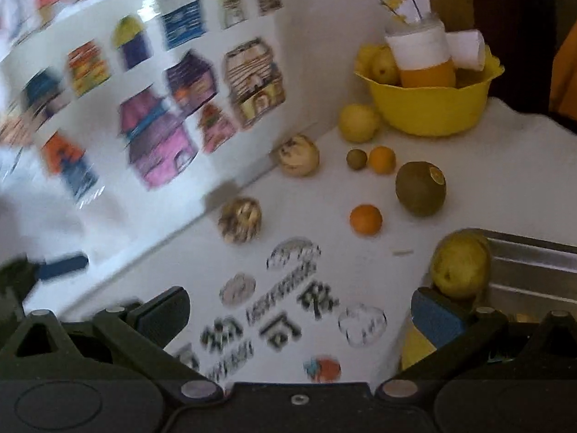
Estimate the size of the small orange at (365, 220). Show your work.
Actual span: about 3.4 cm
Opposite edges: (349, 220), (382, 220)
Apparent span = 382 - 349 = 33 px
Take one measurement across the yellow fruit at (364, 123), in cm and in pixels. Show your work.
Actual span: about 5.7 cm
Opposite edges: (338, 123), (379, 123)
Apparent span = 379 - 338 = 41 px
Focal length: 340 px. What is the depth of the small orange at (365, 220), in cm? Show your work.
Depth = focal length * actual span / apparent span = 340 * 3.4 / 33 = 35.0 cm
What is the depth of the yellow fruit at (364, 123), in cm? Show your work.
Depth = focal length * actual span / apparent span = 340 * 5.7 / 41 = 47.3 cm
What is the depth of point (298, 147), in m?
0.431
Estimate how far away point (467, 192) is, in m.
0.364
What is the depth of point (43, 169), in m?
0.282
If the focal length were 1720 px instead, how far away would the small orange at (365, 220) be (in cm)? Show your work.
Depth = focal length * actual span / apparent span = 1720 * 3.4 / 33 = 177.2 cm
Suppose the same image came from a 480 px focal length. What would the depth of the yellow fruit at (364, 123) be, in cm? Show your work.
Depth = focal length * actual span / apparent span = 480 * 5.7 / 41 = 66.7 cm
